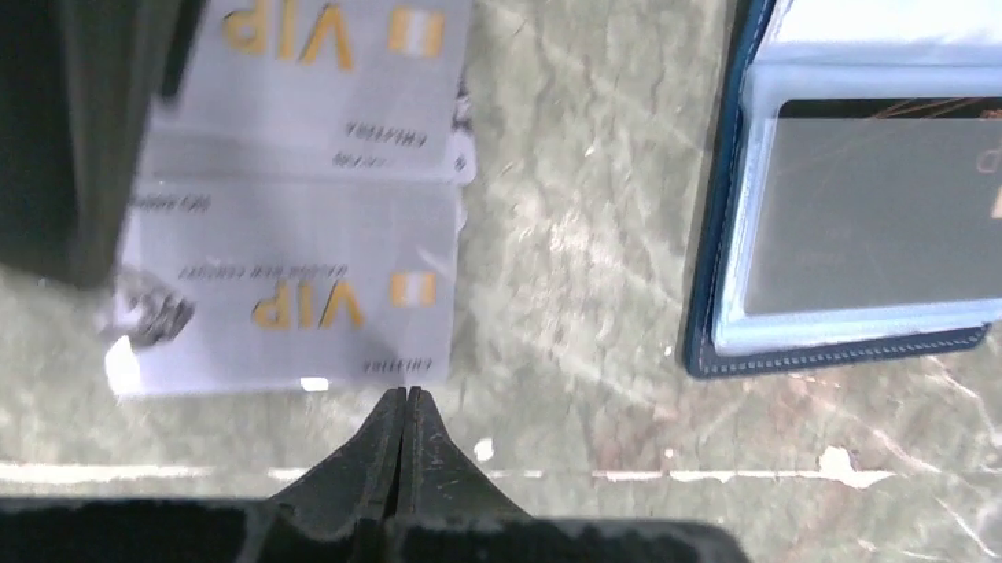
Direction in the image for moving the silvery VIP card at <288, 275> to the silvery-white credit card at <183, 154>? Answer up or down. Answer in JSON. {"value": "up"}
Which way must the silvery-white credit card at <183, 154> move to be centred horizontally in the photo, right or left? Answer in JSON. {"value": "right"}
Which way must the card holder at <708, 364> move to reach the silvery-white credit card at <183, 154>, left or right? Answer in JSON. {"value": "left"}
